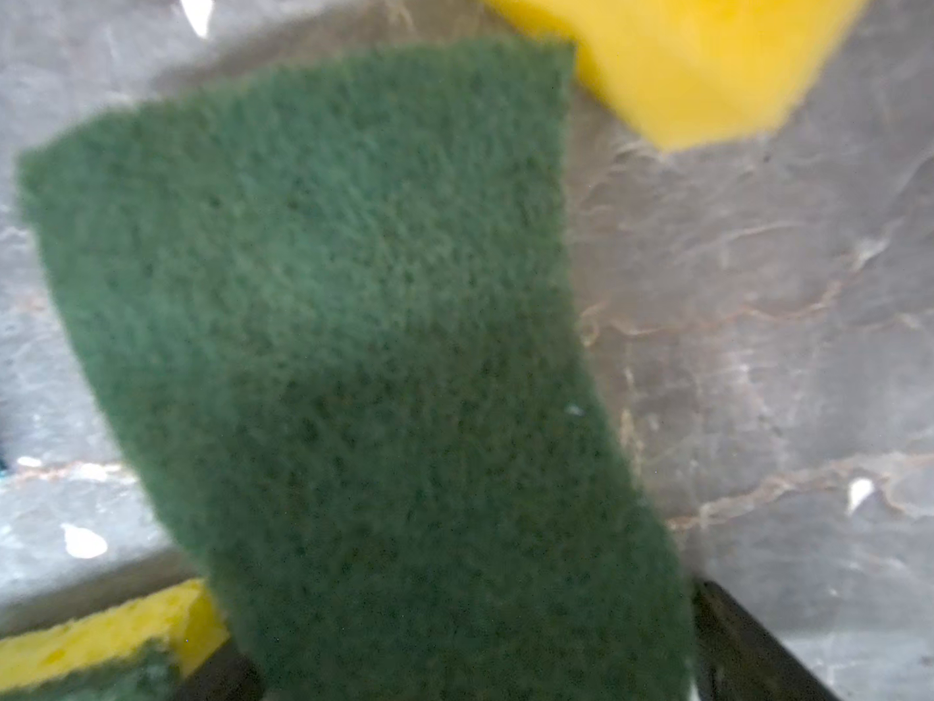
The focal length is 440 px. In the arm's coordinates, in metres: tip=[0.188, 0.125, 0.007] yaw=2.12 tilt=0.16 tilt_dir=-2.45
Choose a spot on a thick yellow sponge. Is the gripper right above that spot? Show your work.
Thick yellow sponge: at (174, 622)
Where the gripper would land: (498, 595)
Gap right in the image ≈ -0.060 m
Gap up in the image ≈ 0.006 m (measured in the arm's xy plane; from this camera angle, the point appears below the landing spot)
Image right, in the arm's axes = (cos(yaw), sin(yaw)) = (cos(2.12), sin(2.12)) = (-0.522, 0.853)
Image up, in the arm's axes = (-sin(yaw), cos(yaw)) = (-0.853, -0.522)
Move = gap right · image right + gap up · image up = -0.060 · (-0.522, 0.853) + 0.006 · (-0.853, -0.522) = (0.026, -0.054) m
New position = tip + move = (0.188, 0.125) + (0.026, -0.054) = (0.214, 0.071) m
Distance to move = √(0.026² + (-0.054)²) = 0.060 m
Lined up (within 0.02 m)? 0.060 ≥ 0.02, so no
